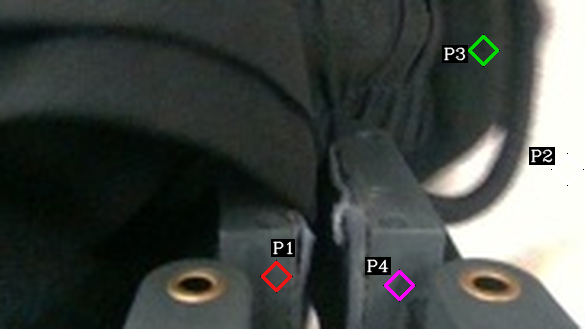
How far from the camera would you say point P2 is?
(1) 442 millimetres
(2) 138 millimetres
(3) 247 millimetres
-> 2
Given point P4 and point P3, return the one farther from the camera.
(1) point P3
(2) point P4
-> 1
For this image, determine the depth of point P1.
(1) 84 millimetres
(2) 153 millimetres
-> 1
